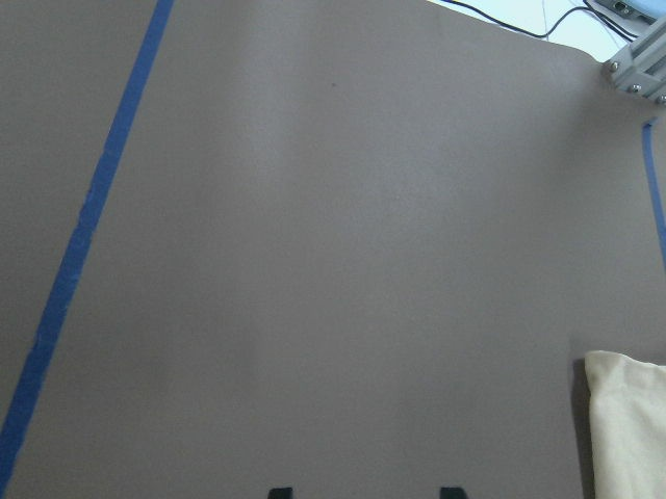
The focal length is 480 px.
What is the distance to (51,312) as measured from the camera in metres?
0.23

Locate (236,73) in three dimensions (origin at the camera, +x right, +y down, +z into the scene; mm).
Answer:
(-62, -116, 312)

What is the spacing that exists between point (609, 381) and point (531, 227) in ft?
0.36

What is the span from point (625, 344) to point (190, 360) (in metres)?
0.28

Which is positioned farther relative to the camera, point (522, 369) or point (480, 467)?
point (522, 369)

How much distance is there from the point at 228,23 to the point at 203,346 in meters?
0.22

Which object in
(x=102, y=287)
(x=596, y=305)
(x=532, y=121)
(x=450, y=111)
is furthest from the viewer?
(x=532, y=121)

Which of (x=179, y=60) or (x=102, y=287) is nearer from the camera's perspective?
(x=102, y=287)

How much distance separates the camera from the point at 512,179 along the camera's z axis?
351mm

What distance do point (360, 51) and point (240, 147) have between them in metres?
0.13

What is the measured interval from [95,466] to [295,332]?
0.11 m

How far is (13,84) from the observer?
26.5cm

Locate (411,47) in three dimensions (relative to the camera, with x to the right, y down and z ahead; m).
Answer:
(0.060, -0.157, 0.370)

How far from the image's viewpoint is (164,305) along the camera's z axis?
0.808 feet

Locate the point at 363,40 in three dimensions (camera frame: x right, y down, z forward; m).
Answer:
(0.022, -0.157, 0.357)

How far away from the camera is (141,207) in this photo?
261mm

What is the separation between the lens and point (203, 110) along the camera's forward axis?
0.967 ft

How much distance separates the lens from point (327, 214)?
0.965 ft

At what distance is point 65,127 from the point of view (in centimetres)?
26.5

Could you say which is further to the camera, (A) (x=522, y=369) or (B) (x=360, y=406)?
(A) (x=522, y=369)

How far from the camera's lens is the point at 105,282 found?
0.24 m

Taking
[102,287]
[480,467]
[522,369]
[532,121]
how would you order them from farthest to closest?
[532,121], [522,369], [480,467], [102,287]

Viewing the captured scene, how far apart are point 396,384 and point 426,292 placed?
5.9cm
